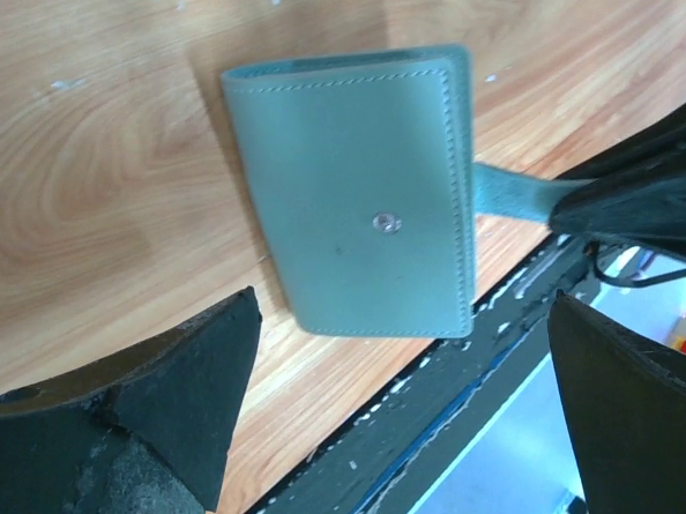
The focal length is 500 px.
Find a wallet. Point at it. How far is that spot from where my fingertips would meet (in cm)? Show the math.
Where the fingertips would meet: at (403, 300), depth: about 14.9 cm
Wallet: at (370, 187), depth: about 16.3 cm
Forward = object depth - fingertip depth = 16.3 - 14.9 = 1.4 cm
Right of the fingertips: about -1.1 cm
Down from the fingertips: about -3.5 cm
Distance = sqrt(forward^2 + right^2 + down^2) = sqrt(1.4^2 + (-1.1)^2 + (-3.5)^2) = 3.9 cm
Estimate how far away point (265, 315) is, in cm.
20.5
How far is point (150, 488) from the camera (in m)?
0.085
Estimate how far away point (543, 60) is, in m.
0.290
